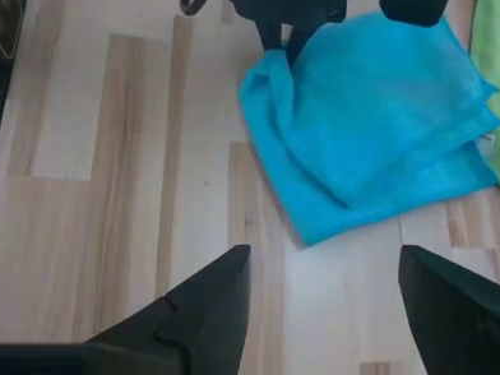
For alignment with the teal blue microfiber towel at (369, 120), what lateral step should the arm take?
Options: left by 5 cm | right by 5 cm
right by 5 cm

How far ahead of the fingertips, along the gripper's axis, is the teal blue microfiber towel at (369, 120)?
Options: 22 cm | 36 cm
22 cm

